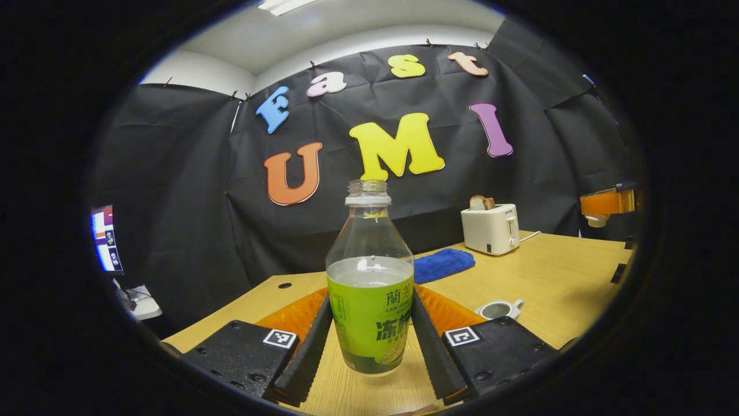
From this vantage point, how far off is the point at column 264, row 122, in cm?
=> 73.6 centimetres
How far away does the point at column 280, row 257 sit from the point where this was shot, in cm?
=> 69.9 centimetres
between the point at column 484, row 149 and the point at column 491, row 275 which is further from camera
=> the point at column 484, row 149
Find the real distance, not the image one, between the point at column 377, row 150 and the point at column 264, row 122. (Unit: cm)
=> 64.2 centimetres
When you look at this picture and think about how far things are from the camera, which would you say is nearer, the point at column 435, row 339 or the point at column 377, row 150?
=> the point at column 435, row 339
